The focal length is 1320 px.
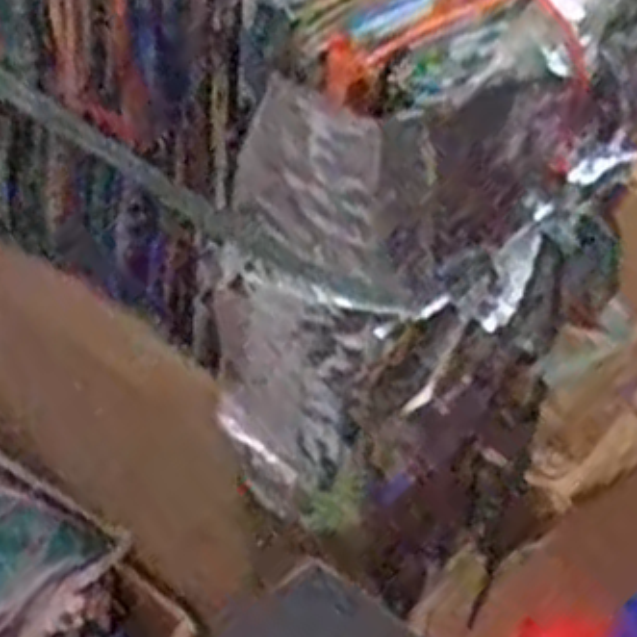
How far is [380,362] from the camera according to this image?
919mm

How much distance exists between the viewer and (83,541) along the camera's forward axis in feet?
4.00

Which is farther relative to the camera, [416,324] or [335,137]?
[416,324]

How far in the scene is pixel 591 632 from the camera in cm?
150.3

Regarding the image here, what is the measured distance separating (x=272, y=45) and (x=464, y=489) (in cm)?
57.3

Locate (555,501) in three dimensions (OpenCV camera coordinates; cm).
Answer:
(24.0, 18.6, 138.6)

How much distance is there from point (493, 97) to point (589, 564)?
84.0 centimetres

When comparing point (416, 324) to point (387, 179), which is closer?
point (387, 179)

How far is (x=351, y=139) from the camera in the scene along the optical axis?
2.588 feet

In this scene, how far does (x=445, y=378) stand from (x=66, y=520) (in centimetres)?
45.2

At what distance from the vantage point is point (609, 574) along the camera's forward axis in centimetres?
152.2

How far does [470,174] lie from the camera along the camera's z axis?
0.84m

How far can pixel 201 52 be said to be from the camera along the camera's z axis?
0.85 m

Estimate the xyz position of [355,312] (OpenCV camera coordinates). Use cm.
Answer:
(2.4, -0.4, 90.4)

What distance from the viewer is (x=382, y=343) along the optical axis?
0.91m

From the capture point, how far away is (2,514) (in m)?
1.24

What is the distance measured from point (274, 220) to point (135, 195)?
6.53 inches

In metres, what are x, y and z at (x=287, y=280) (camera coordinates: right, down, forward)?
(-0.021, -0.027, 0.911)

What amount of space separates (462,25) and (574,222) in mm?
226

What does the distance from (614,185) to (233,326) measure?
30.6cm
